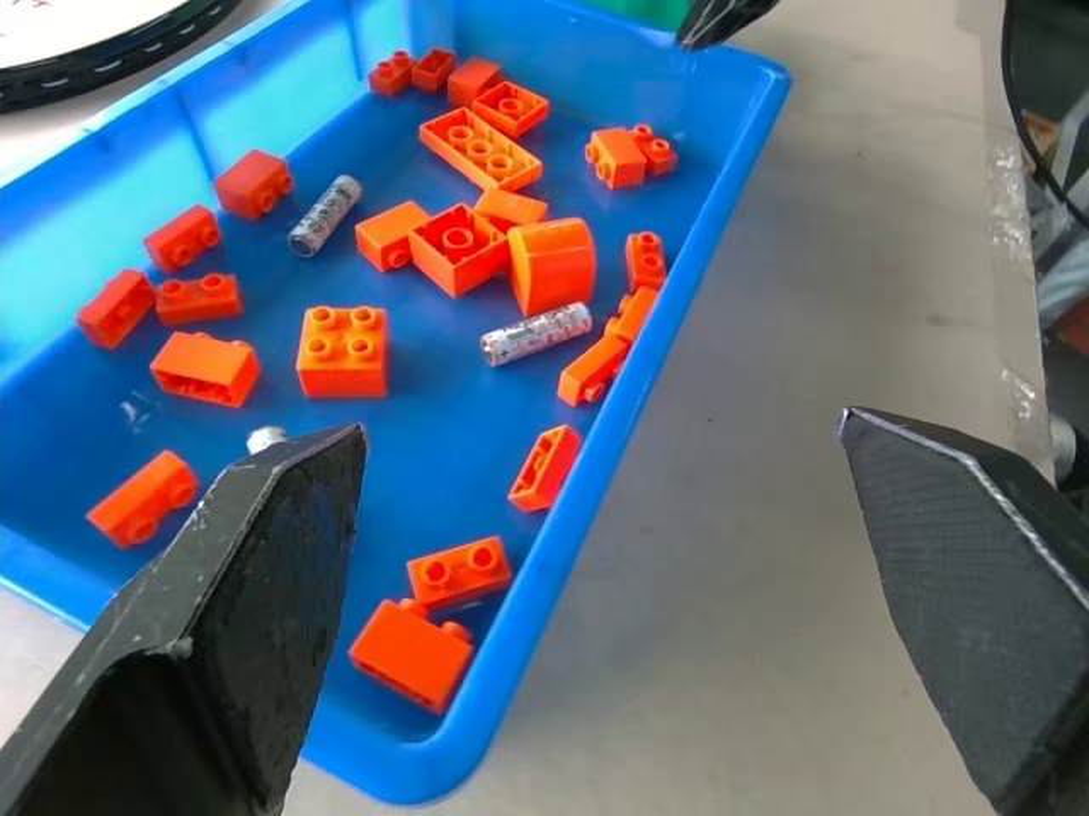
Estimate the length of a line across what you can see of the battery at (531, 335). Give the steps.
True span: about 4.6 cm
Edge pixels: (484, 352), (590, 314)
Span in pixels = sqrt((590 - 484)^2 + (352 - 314)^2) = 113 px
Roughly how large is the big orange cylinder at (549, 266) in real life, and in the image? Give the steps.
True span: about 3.5 cm
Edge pixels: (511, 273), (595, 259)
Span in pixels = sqrt((595 - 511)^2 + (273 - 259)^2) = 85 px
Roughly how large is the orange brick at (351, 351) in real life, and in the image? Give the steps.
True span: about 3.1 cm
Edge pixels: (298, 351), (387, 351)
Span in pixels = 387 - 298 = 89 px
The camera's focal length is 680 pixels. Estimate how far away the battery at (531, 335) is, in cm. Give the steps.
Depth = focal length * true span / span in pixels = 680 * 4.6 / 113 = 27.7 cm
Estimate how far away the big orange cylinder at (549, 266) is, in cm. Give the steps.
Depth = focal length * true span / span in pixels = 680 * 3.5 / 85 = 28.0 cm
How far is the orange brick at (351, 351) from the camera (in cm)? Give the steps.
Depth = focal length * true span / span in pixels = 680 * 3.1 / 89 = 23.7 cm
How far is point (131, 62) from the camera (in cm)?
36.1
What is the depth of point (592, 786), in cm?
18.8
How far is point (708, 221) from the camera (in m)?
0.247
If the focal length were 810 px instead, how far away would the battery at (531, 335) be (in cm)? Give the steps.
Depth = focal length * true span / span in pixels = 810 * 4.6 / 113 = 33.0 cm
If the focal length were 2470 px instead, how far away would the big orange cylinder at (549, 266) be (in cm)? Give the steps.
Depth = focal length * true span / span in pixels = 2470 * 3.5 / 85 = 101.7 cm
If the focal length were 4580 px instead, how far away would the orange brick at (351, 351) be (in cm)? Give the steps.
Depth = focal length * true span / span in pixels = 4580 * 3.1 / 89 = 159.5 cm
